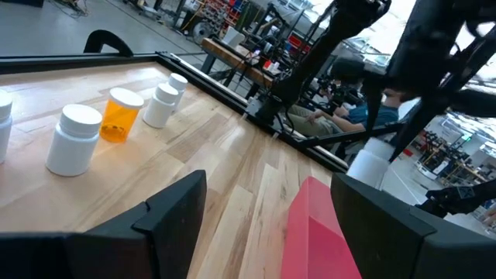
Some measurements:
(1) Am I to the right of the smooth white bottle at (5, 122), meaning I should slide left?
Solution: Yes.
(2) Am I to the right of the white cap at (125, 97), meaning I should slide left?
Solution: Yes.
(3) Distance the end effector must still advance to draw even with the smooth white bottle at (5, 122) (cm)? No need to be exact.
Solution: 12 cm.
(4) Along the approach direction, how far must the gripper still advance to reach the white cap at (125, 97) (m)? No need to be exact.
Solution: 0.24 m.
